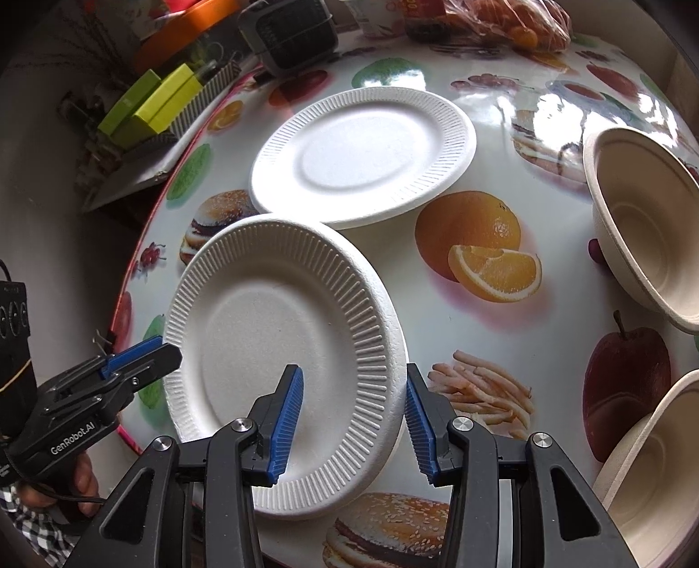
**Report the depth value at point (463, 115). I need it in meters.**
It's 0.169 meters away.

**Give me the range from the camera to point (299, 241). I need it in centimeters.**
It's 13.9 centimeters away.

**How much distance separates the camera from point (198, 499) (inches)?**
Approximately 5.8 inches.

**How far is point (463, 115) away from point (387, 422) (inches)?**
About 8.2 inches.

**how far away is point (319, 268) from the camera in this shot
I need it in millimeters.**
About 136 millimeters.

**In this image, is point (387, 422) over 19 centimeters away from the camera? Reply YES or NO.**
NO

